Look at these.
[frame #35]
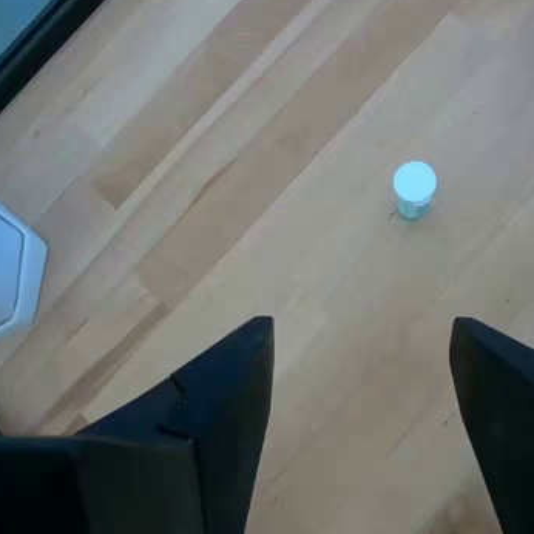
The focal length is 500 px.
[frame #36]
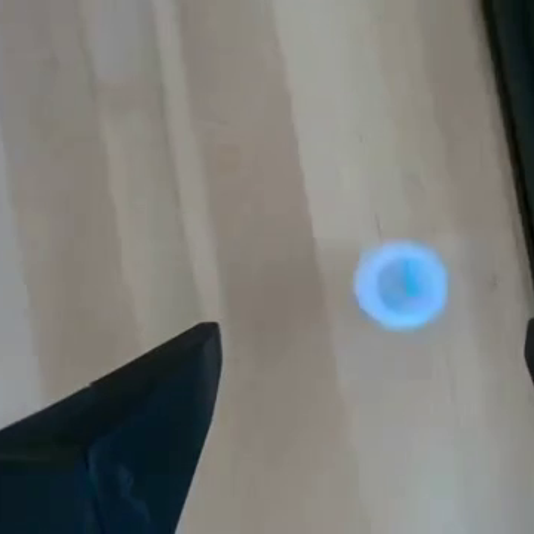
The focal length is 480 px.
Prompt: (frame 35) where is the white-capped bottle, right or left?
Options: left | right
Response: right

